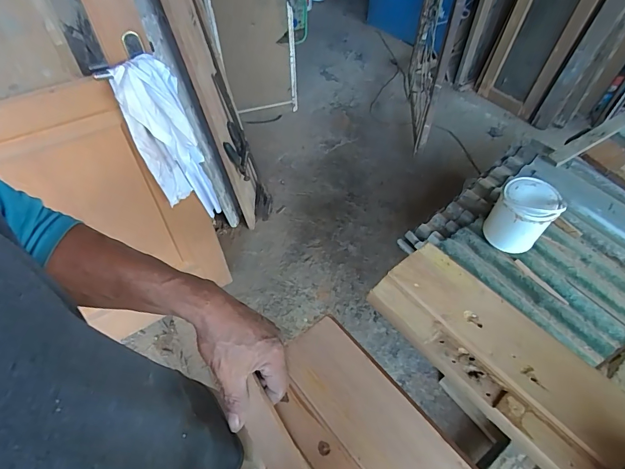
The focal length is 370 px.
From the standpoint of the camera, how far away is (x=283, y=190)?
1.92 metres

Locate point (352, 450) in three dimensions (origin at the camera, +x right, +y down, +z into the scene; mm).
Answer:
(42, 227, 384)

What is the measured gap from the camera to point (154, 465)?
0.935ft

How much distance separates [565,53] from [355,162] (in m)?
1.41

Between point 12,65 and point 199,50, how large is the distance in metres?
0.58

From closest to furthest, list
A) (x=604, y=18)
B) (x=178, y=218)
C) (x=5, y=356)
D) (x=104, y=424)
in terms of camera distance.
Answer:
(x=5, y=356)
(x=104, y=424)
(x=178, y=218)
(x=604, y=18)

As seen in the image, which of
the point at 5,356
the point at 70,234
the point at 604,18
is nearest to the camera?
the point at 5,356

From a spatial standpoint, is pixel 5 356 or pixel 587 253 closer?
pixel 5 356

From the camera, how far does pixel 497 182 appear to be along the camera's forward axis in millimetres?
1529

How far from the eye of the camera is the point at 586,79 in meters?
2.14

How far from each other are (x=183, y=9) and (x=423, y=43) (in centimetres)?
144.9

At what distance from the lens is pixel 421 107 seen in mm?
2233

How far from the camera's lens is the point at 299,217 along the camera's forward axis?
1.80 metres

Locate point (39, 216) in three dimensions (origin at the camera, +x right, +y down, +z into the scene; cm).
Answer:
(-27.3, -1.8, 36.6)

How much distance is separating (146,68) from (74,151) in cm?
29.2

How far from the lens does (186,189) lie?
3.739 ft

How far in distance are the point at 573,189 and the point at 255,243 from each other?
134.4 centimetres

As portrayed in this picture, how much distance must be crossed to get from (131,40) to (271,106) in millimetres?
1251

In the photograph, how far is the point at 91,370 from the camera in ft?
0.81

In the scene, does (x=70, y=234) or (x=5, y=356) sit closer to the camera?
(x=5, y=356)

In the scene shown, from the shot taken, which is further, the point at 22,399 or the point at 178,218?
the point at 178,218

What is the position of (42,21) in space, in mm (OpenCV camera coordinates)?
(-607, -479, 821)

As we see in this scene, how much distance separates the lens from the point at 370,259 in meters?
1.62
